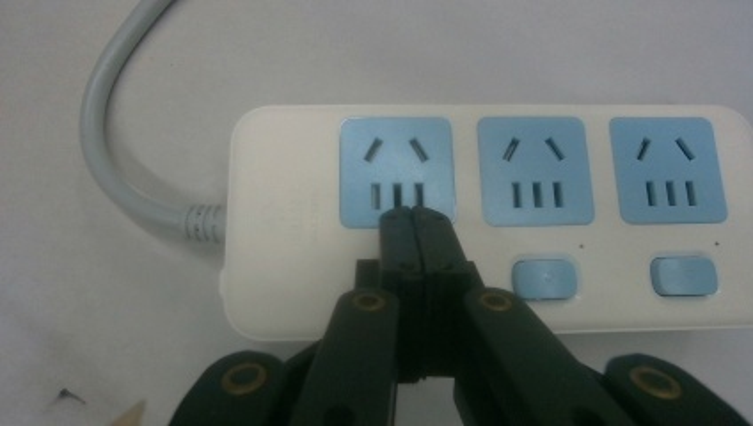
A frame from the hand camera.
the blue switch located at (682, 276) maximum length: 2 cm
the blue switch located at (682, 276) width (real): 1 cm
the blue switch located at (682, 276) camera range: 11 cm
